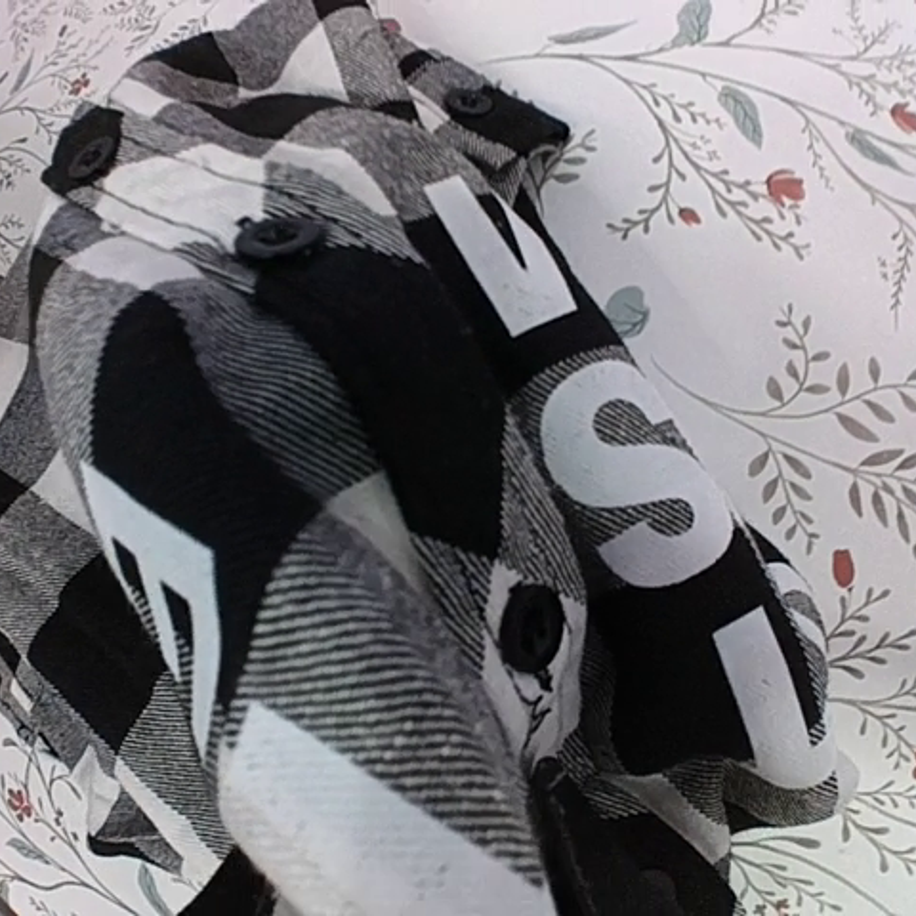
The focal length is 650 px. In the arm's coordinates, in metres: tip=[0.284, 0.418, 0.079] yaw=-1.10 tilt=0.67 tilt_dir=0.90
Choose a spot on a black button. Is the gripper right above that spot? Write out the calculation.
Black button: pixel (531, 630)
Going straight down, the gripper lands at: (506, 697)
Error right in the picture ≈ 0.019 m
Error up in the picture ≈ 0.027 m
Picture right, in the arm's axes = (cos(yaw), sin(yaw)) = (cos(-1.10), sin(-1.10)) = (0.454, -0.891)
Picture up, in the arm's axes = (-sin(yaw), cos(yaw)) = (0.891, 0.454)
Move = error right × picture right + error up × picture up = 0.019 × (0.454, -0.891) + 0.027 × (0.891, 0.454) = (0.033, -0.005) m
New position = tip + move = (0.284, 0.418) + (0.033, -0.005) = (0.317, 0.413) m
Length of the move = √(0.033² + (-0.005)²) = 0.033 m
Lined up (within 0.02 m)? 0.033 ≥ 0.02, so no
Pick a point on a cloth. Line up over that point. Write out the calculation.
Cloth: pixel (365, 582)
Going straight down, the gripper lands at: (506, 697)
Error right in the picture ≈ 0.006 m (measured parallel to the ground, though from here the point appears left of the landing spot)
Error up in the picture ≈ 0.035 m
Picture right, in the arm's axes = (cos(yaw), sin(yaw)) = (cos(-1.10), sin(-1.10)) = (0.454, -0.891)
Picture up, in the arm's axes = (-sin(yaw), cos(yaw)) = (0.891, 0.454)
Move = error right × picture right + error up × picture up = 0.006 × (0.454, -0.891) + 0.035 × (0.891, 0.454) = (0.034, 0.011) m
New position = tip + move = (0.284, 0.418) + (0.034, 0.011) = (0.318, 0.429) m
Length of the move = √(0.034² + 0.011²) = 0.036 m
Lined up already (within 0.02 m)? 0.036 ≥ 0.02, so no
